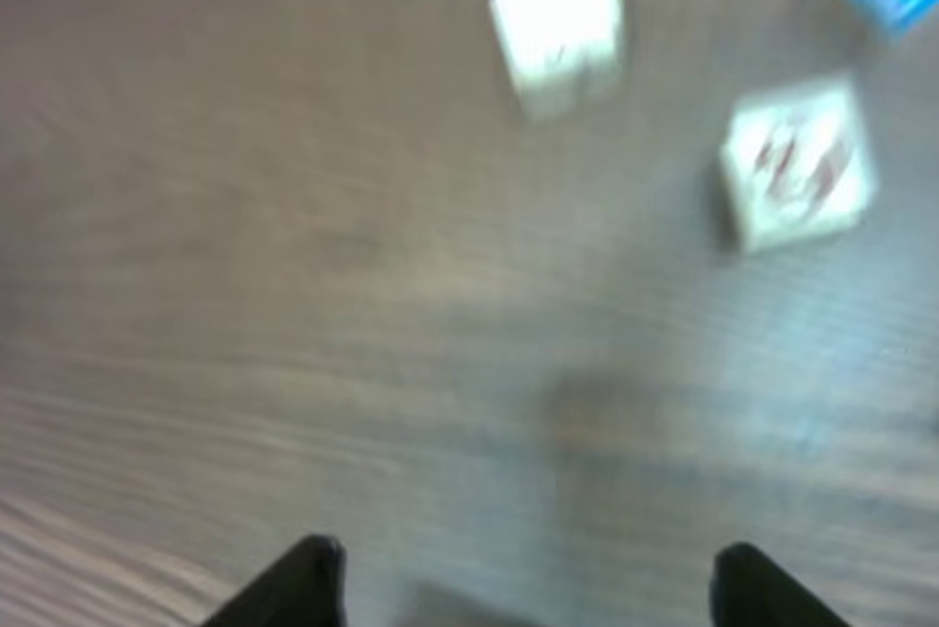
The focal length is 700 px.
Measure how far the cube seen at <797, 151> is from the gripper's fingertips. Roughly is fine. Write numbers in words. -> One hundred thirty-one millimetres.
